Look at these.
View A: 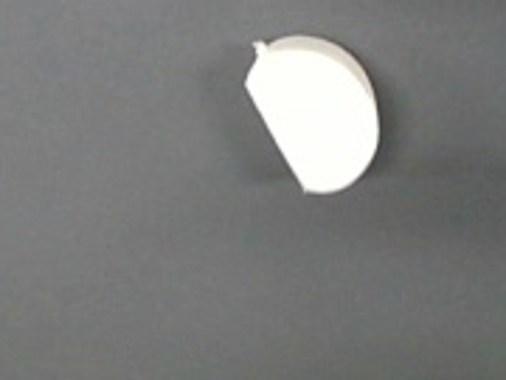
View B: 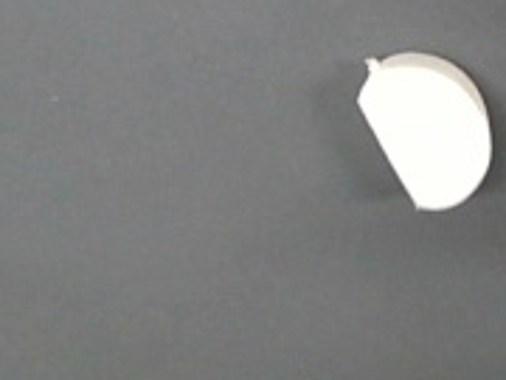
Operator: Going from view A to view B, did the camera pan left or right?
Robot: left
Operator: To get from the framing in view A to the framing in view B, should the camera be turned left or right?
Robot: left
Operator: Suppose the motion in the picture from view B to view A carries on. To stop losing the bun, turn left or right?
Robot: left
